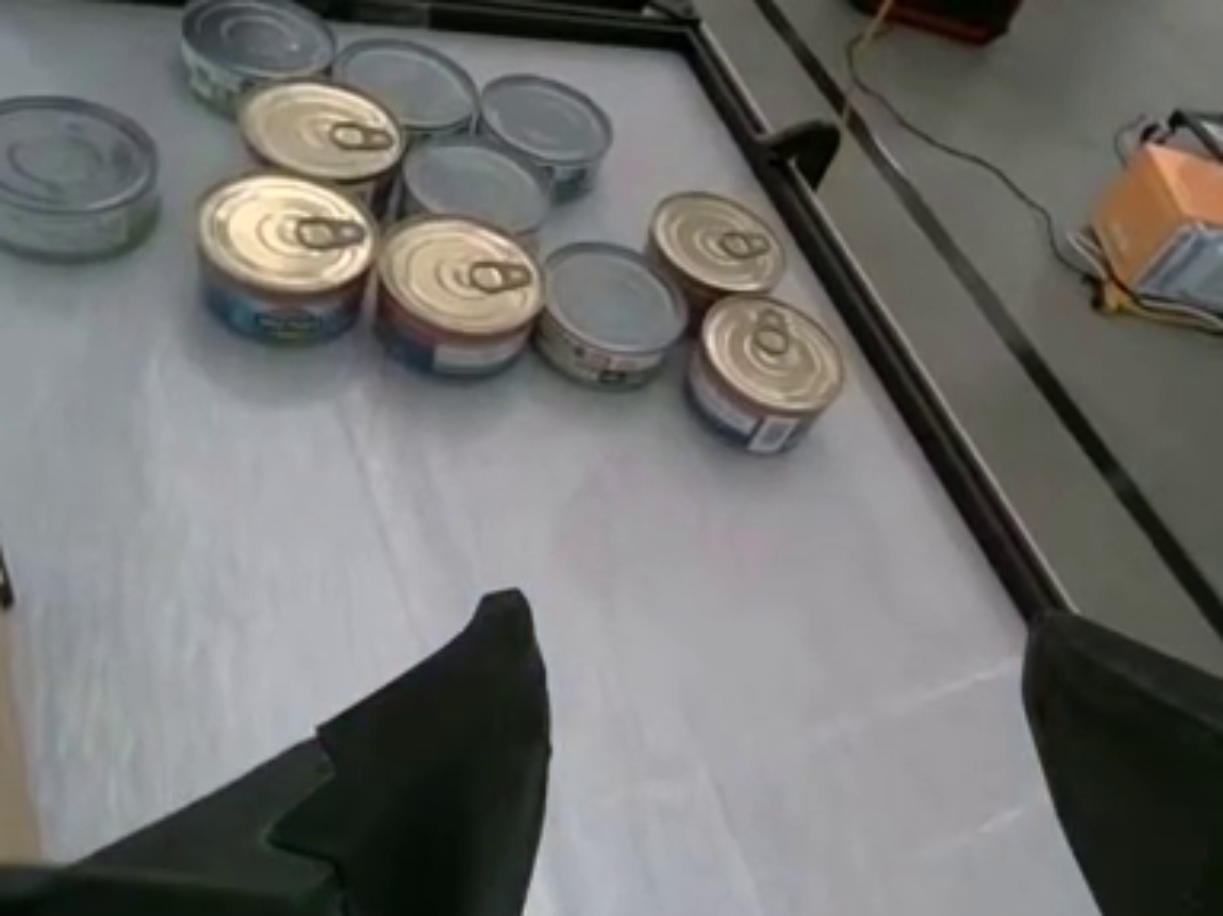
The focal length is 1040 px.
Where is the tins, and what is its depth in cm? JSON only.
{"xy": [442, 212], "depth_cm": 55.4}
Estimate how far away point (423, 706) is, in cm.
8.0
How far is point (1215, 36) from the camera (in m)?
3.790
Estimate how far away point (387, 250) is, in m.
0.523
